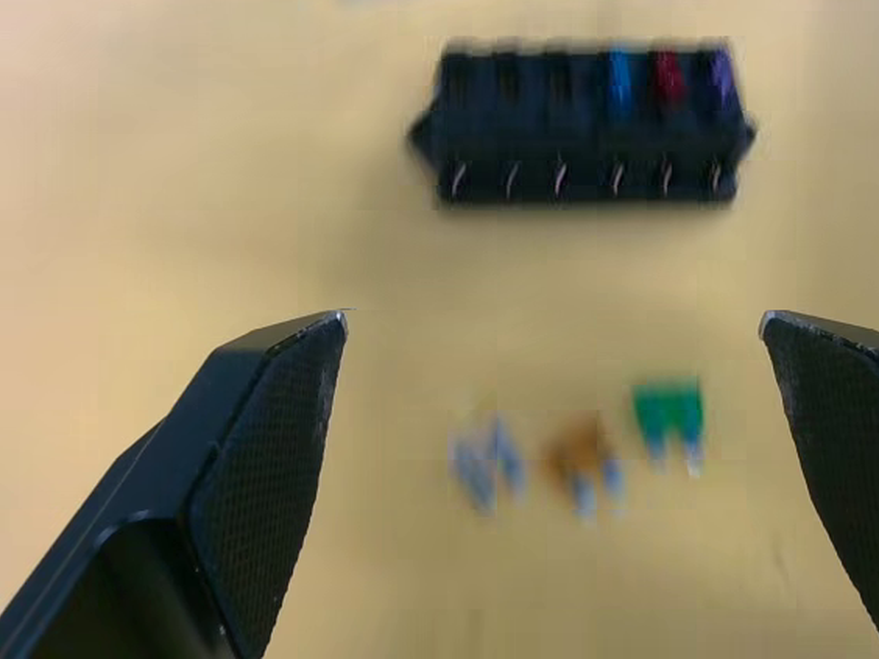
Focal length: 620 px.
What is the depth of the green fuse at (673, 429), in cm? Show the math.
Physical size ≈ 1.6 cm
Opposite edges: (640, 432), (702, 427)
Size in pixels = √((702 − 640)² + (432 − 427)²) = 62 px
Distance = focal length × physical size / size in pixels = 620 × 1.6 / 62 = 16.0 cm
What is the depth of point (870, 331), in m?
0.08
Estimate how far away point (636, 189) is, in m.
0.19
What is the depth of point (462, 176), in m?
0.18
